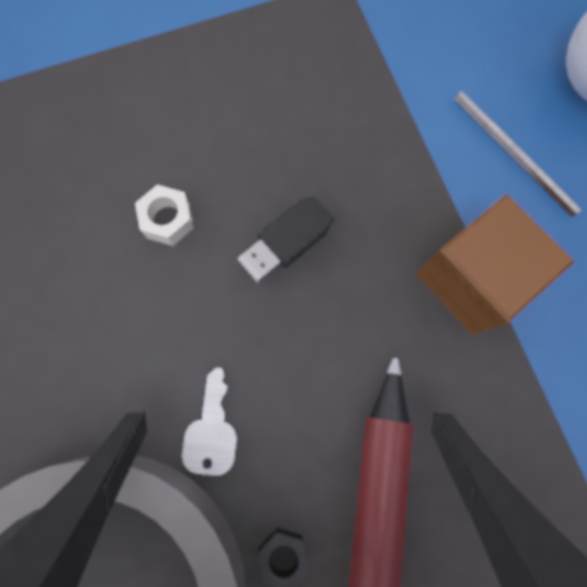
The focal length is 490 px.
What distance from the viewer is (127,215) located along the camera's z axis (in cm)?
19.8

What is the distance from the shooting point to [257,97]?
0.212m

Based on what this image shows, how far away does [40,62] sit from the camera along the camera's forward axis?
0.213 metres

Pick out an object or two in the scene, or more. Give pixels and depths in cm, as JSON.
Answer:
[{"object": "nut", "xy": [156, 204], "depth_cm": 19.4}, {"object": "cube", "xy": [495, 267], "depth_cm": 16.4}, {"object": "marker", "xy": [382, 510], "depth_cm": 16.0}, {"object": "plug", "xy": [286, 238], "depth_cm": 18.9}, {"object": "key", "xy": [211, 433], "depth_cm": 17.6}]

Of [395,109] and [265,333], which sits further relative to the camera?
[395,109]

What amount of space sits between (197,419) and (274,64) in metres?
0.156

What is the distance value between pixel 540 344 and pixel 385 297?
63 millimetres

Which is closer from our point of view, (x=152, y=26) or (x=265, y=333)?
(x=265, y=333)

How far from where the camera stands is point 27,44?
0.215 meters

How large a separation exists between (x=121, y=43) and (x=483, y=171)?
170 mm

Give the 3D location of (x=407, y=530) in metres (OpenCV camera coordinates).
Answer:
(0.041, 0.085, 0.175)

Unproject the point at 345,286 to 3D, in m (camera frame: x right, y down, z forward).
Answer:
(0.021, -0.003, 0.194)

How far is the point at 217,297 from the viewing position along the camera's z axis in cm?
19.1

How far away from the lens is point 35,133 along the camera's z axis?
20.5cm

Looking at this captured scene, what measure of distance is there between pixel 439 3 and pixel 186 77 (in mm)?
122

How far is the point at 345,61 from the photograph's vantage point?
0.218 meters

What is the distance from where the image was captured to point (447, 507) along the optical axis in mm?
177
